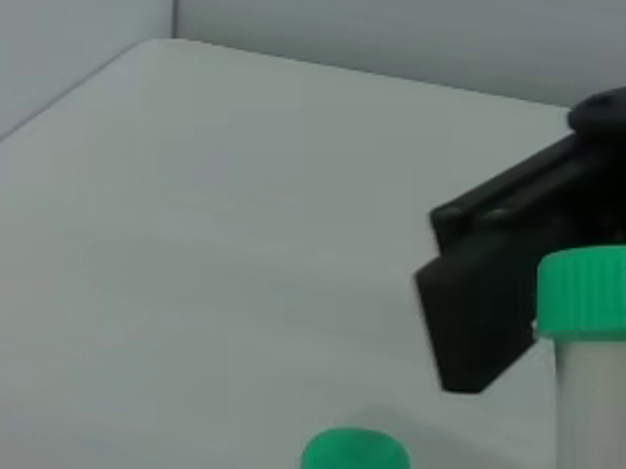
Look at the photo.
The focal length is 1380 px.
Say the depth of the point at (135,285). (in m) 0.554
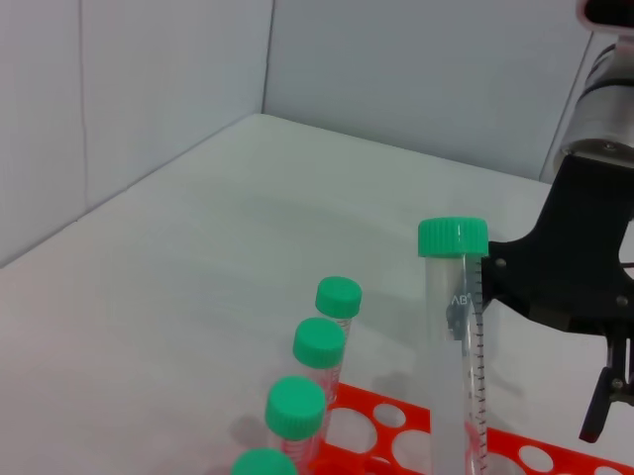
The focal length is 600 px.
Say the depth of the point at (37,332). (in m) 0.394
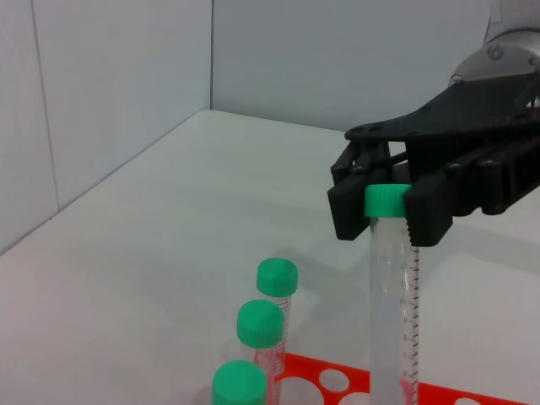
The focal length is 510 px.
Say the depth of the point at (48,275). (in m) 0.426
